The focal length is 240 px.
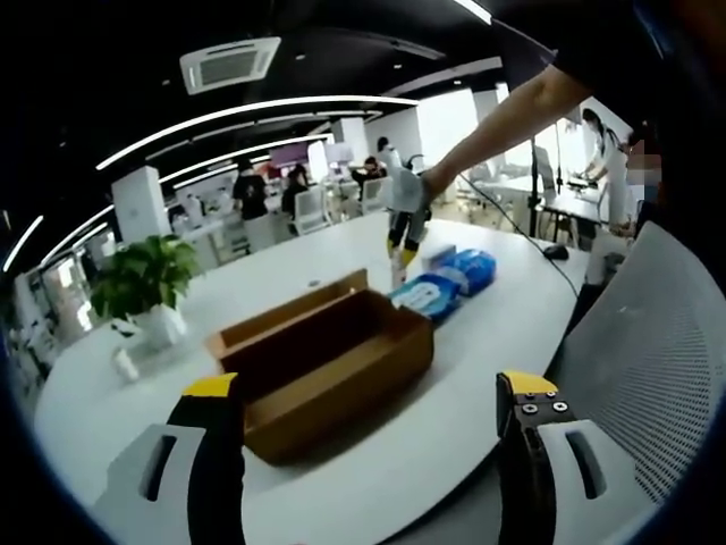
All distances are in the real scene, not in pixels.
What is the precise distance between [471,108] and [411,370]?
18.455 feet

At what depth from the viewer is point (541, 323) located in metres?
0.371

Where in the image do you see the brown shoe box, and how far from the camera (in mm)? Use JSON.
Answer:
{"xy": [329, 367], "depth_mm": 381}

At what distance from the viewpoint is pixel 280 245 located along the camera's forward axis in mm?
1138

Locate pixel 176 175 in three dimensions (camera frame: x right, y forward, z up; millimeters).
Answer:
(-5168, 4447, 2525)

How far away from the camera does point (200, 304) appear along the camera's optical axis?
0.673 m

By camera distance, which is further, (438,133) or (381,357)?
(438,133)

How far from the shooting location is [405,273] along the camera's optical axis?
0.509m

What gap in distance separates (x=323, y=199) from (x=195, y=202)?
3.977 meters

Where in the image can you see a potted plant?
[142,284]

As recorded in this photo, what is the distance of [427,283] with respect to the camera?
1.699ft

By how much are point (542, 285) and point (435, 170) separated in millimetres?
379

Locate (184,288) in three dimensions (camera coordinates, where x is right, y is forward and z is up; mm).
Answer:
(-485, 487, -48)

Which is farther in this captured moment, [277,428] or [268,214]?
[268,214]

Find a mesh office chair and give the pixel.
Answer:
[658,375]

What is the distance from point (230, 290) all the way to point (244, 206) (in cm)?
224.7

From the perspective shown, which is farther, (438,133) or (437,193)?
(438,133)

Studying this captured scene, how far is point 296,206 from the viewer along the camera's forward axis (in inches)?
105.57

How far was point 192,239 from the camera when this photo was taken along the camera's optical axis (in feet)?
8.164

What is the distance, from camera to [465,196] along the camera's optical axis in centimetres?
411.9
